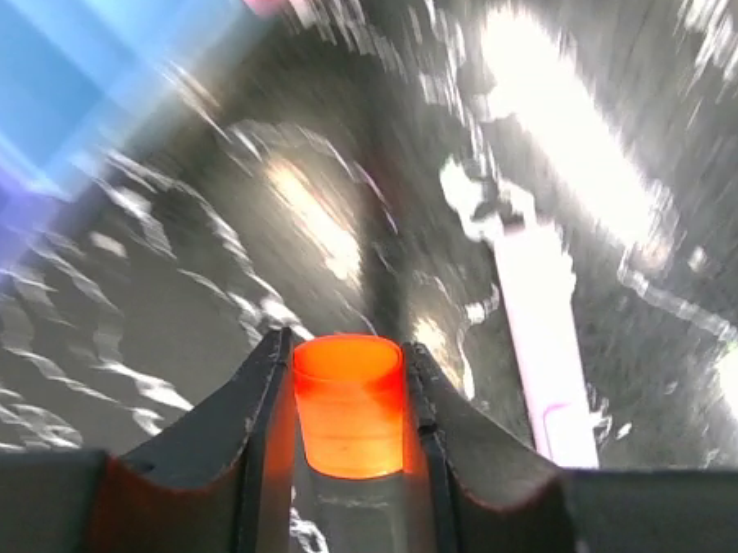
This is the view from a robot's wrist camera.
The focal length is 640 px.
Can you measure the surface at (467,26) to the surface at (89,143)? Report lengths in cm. 12.8 centimetres
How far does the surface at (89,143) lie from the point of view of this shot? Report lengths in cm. 19.3 centimetres
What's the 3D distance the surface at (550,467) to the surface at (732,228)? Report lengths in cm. 20.6 centimetres
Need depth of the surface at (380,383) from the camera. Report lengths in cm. 13.6 centimetres
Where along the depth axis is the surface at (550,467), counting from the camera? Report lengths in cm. 7.2 centimetres
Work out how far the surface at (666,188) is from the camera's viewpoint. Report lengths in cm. 23.3 centimetres
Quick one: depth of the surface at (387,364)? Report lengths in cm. 13.9 centimetres
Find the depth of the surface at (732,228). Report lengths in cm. 23.8 centimetres
